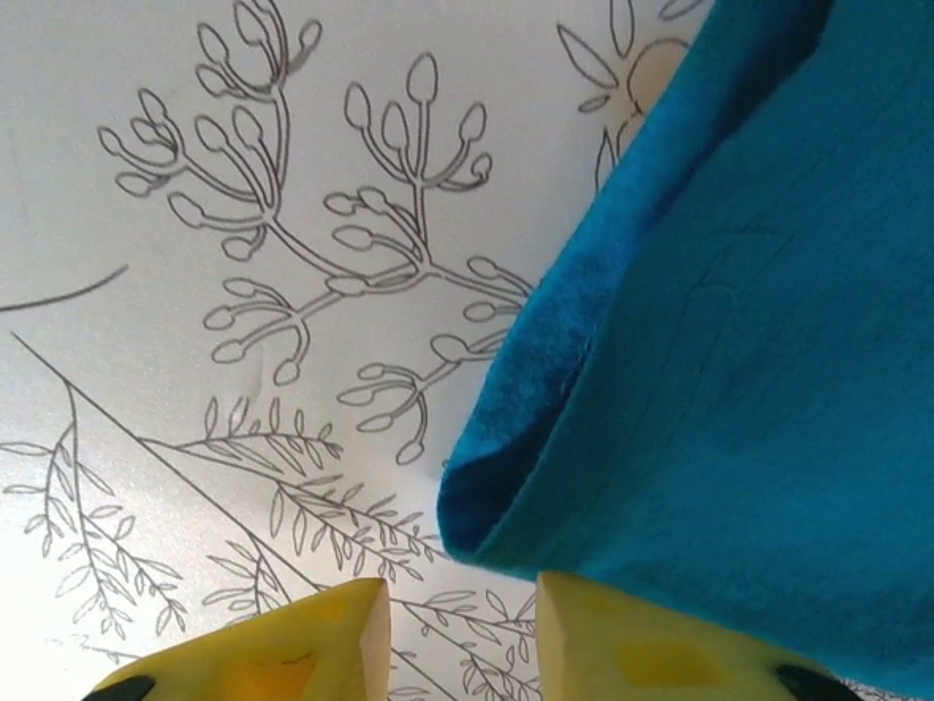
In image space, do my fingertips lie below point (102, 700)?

No.

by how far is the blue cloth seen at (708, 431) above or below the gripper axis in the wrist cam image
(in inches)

Up: 0.8 in.

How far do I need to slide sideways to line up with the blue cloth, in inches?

Right: 1.5 in.

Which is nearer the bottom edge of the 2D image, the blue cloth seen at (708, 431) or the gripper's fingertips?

The gripper's fingertips.

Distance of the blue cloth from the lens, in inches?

About 3.9 in.

